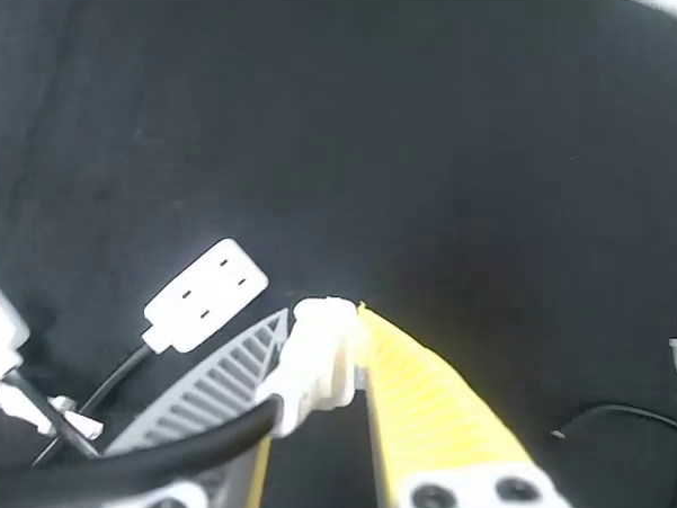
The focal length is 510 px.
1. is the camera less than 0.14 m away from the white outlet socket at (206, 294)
no
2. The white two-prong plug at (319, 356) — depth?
It's about 11.1 cm away.
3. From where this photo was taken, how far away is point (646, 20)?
35.5 cm from the camera.
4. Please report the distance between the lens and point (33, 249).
It's 22.5 cm away.
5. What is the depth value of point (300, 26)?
Depth: 28.2 cm.
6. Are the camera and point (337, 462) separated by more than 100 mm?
yes
